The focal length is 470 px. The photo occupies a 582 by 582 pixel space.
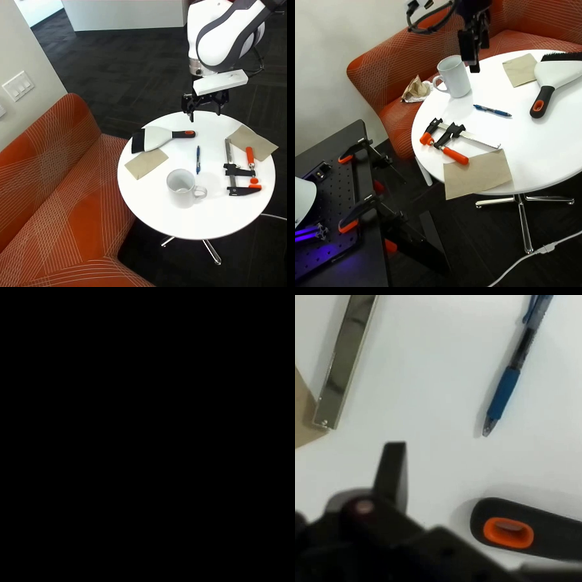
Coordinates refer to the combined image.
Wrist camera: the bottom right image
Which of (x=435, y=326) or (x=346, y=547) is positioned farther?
(x=435, y=326)

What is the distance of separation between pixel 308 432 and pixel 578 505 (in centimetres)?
21.3

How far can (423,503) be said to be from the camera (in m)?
0.367

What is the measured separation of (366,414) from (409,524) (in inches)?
9.66

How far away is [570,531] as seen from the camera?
34.7 cm

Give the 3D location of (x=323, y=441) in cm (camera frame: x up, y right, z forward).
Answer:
(-0.2, -8.4, 34.9)

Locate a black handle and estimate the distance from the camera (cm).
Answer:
(563, 533), 34.7 cm

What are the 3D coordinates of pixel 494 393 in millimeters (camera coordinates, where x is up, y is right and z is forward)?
(32, 40, 334)

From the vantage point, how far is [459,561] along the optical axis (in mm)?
90

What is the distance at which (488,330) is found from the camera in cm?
33.2

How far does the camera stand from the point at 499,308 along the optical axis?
32.8 cm

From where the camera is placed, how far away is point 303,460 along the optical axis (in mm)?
352

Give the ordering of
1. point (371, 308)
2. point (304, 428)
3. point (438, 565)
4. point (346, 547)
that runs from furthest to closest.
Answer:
point (304, 428) → point (371, 308) → point (346, 547) → point (438, 565)

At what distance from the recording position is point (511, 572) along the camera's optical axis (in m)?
0.088

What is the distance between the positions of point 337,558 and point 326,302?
9.73 inches

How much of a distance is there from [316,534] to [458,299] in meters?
0.246

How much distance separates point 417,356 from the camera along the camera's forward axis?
33.5cm

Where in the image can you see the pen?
(524, 347)

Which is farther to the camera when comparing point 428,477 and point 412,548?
point 428,477
